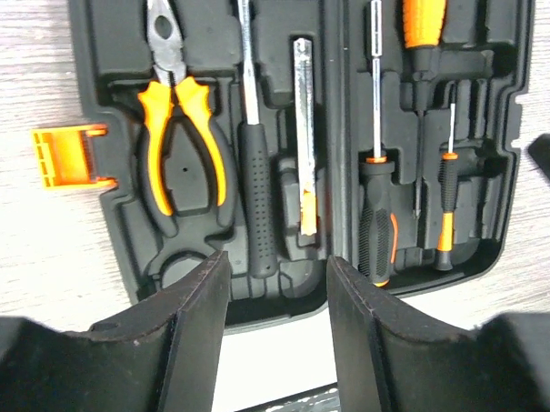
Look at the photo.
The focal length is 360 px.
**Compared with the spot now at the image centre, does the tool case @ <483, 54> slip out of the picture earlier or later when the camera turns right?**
later

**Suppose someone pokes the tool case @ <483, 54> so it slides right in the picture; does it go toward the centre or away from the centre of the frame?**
away from the centre

